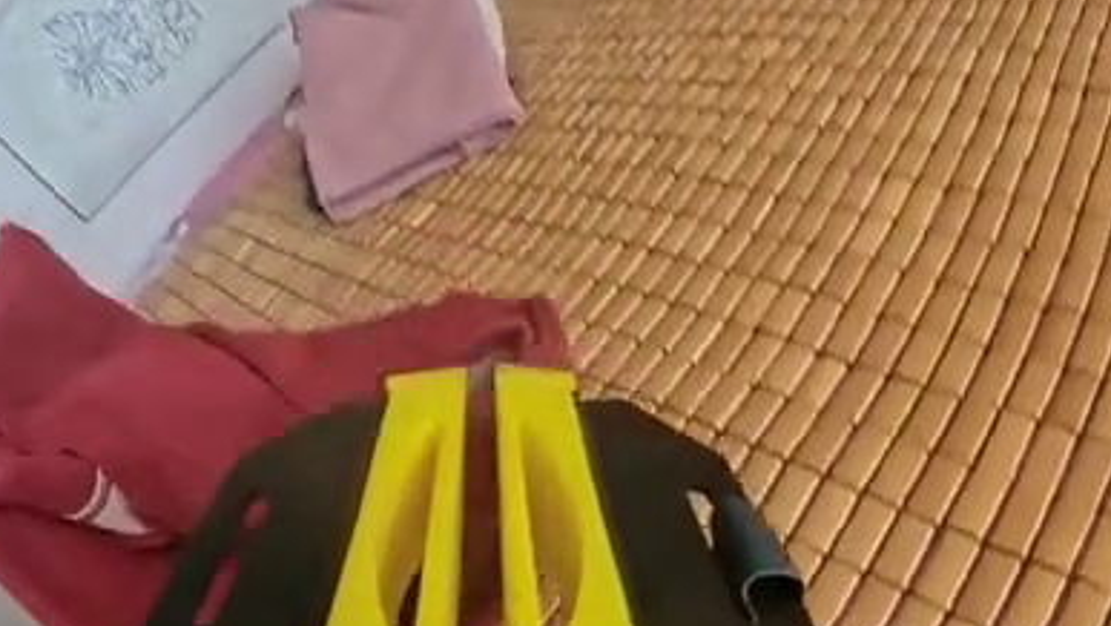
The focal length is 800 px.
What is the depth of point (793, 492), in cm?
42.2
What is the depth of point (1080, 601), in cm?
30.2
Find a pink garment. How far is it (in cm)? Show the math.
Position in the image: (397, 53)
Opposite edges: (302, 115), (492, 13)
Span in the image = √((492 − 302)² + (115 − 13)²) = 216 px
Real span ≈ 24.1 cm
Distance from the camera = focal length × real span ÷ span in the image = 800 × 24.1 ÷ 216 = 89.3 cm
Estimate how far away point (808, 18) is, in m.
0.676
